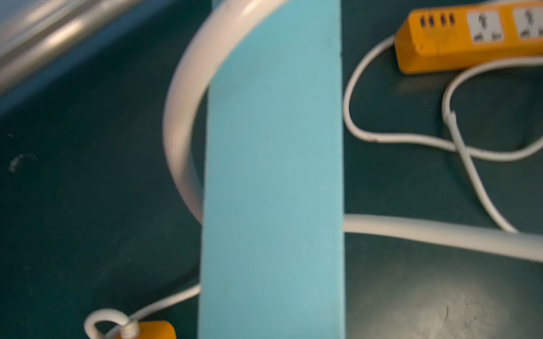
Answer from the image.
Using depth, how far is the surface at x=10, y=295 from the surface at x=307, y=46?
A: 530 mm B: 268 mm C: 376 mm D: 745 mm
C

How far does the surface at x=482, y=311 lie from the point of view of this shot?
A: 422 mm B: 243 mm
B

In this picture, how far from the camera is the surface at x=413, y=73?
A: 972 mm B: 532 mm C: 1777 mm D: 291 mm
D

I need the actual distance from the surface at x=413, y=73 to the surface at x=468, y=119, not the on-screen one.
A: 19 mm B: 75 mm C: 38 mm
B

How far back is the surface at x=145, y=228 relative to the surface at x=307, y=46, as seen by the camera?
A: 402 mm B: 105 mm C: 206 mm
C

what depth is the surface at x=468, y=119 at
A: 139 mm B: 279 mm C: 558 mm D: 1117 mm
B

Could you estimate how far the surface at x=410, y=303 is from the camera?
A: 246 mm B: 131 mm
A

